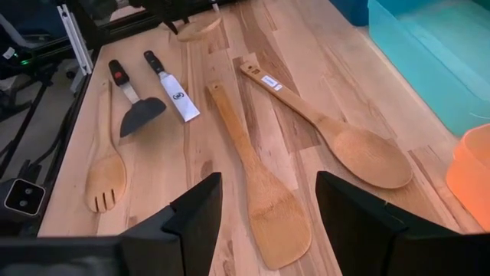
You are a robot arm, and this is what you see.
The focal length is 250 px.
Seen from the wrist camera, is moving the round-bowled wooden spoon at pixel 338,129 toward the flat wooden spatula at pixel 256,180 a move to the right or to the left?
(A) left (B) right
A
For the flat wooden spatula at pixel 256,180 to reach the round-bowled wooden spoon at pixel 338,129, which vertical direction in the image does it need to move?
(A) up (B) down
A
